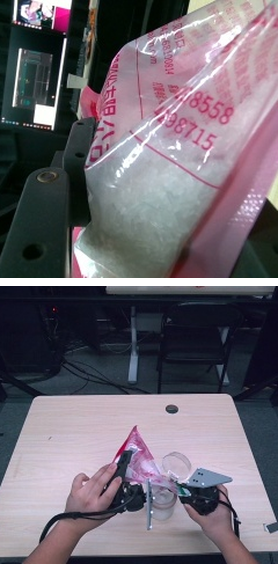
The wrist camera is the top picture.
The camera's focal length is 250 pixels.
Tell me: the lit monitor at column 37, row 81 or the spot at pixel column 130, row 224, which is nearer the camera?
The spot at pixel column 130, row 224 is closer.
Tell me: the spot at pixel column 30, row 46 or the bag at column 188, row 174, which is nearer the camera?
The bag at column 188, row 174 is closer.
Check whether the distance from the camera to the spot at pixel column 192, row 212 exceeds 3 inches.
No.
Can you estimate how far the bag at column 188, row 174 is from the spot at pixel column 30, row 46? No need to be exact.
Somewhere around 192 centimetres.
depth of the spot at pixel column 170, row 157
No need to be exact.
Maybe 7 centimetres.
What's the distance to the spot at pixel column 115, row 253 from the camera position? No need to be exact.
The depth is 7 centimetres.
